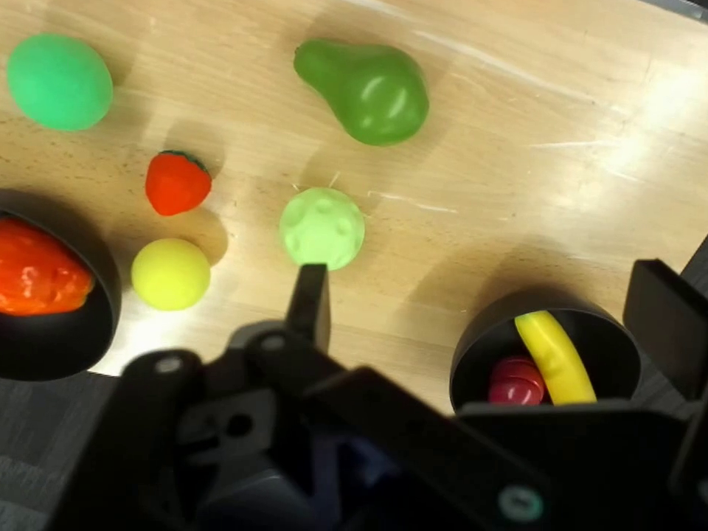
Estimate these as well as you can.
Out of pixel (x=13, y=244) and pixel (x=319, y=318), which one is the farther away?
pixel (x=13, y=244)

Could you estimate how far the table seen at (x=487, y=174) is from the camera?
429 millimetres

I want to know how far pixel (x=583, y=216) is from the camera.
442 millimetres

Can you tell how far pixel (x=467, y=197) is from the camera?
440 millimetres

Distance of pixel (x=287, y=293) from the lens?
494 millimetres

I need to know: is pixel (x=206, y=75) nearer the camera than pixel (x=68, y=399) is?
yes

